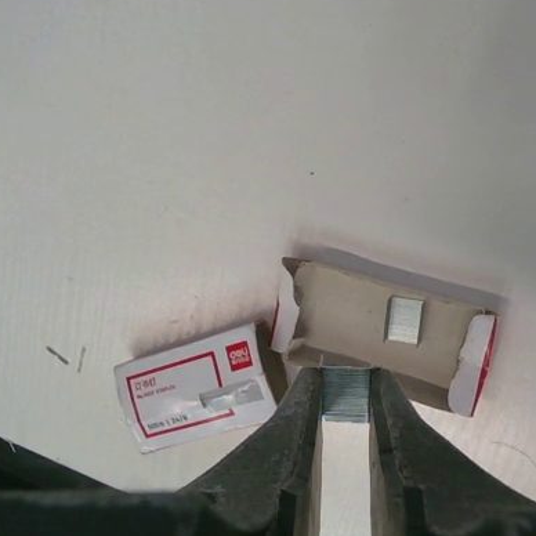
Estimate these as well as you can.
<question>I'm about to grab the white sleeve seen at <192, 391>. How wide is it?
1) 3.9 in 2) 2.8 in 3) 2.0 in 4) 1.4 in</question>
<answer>4) 1.4 in</answer>
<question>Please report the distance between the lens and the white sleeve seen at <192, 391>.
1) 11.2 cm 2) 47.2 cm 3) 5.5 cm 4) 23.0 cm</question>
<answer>4) 23.0 cm</answer>
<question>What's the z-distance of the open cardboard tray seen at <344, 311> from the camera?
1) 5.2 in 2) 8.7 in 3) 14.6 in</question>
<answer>2) 8.7 in</answer>
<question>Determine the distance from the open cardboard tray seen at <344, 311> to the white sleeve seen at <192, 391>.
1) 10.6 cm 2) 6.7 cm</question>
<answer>2) 6.7 cm</answer>
